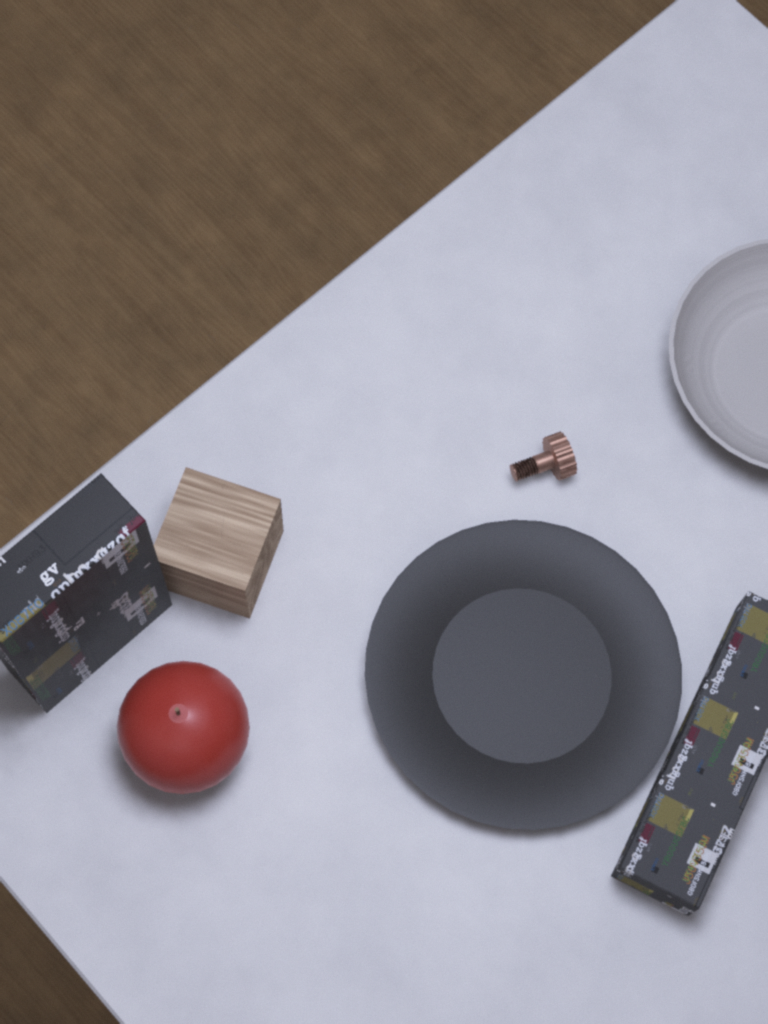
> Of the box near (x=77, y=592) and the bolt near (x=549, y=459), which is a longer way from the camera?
The bolt is further away.
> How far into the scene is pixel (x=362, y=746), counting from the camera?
Pixel (x=362, y=746) sits about 42.7in away.
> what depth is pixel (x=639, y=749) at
It's about 42.3in away.
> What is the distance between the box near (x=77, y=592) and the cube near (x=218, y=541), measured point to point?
Approximately 4.8in.
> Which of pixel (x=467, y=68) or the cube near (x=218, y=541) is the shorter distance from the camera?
Should be the cube near (x=218, y=541).
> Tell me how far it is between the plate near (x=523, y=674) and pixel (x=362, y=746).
roughly 4.2in
